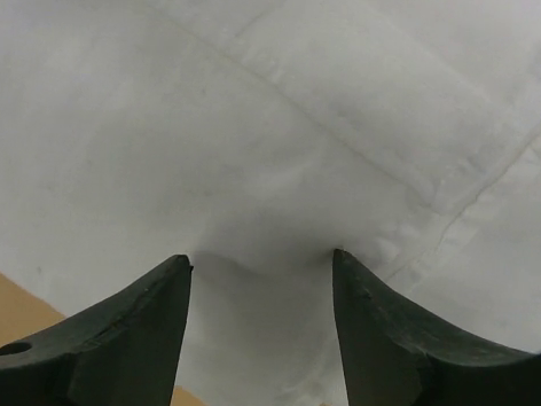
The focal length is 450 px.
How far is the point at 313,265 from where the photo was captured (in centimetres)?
15.7

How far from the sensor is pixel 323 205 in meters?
0.147

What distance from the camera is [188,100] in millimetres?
149

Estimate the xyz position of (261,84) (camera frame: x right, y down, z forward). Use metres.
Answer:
(-0.003, -0.037, 0.142)

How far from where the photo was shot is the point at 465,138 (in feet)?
0.439

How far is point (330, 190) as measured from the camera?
146mm

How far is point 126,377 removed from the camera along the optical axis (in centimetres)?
9.0

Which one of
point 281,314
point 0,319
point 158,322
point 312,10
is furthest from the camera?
point 0,319

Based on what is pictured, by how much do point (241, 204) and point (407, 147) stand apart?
56 millimetres

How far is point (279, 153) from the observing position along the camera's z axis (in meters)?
0.146

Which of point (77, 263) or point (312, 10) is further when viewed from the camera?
point (77, 263)

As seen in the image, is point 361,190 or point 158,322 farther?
point 361,190

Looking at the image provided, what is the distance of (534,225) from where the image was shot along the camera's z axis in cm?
13.5

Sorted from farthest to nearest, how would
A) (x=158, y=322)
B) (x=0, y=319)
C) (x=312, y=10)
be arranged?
1. (x=0, y=319)
2. (x=312, y=10)
3. (x=158, y=322)

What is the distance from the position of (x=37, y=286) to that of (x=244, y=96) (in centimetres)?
12.2

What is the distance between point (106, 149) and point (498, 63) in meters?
0.129

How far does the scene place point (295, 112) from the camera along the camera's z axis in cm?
14.2

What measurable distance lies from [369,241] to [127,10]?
11.0cm

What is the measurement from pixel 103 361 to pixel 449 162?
11.0 centimetres

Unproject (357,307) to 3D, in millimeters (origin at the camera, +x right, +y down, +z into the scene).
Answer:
(21, 25, 109)

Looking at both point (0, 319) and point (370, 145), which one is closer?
point (370, 145)

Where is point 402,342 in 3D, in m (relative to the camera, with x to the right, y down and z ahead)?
(0.022, 0.023, 0.076)

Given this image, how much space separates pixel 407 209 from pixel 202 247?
2.83 inches
